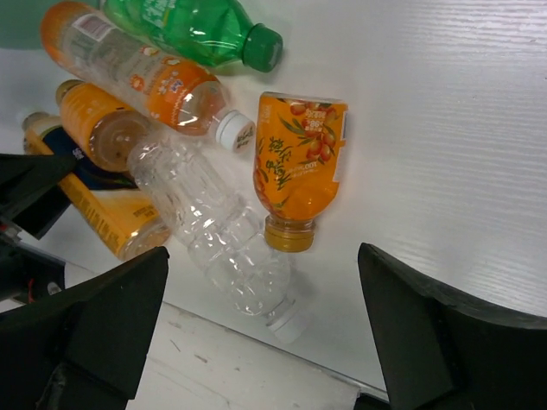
can see the bright green bottle ... yep
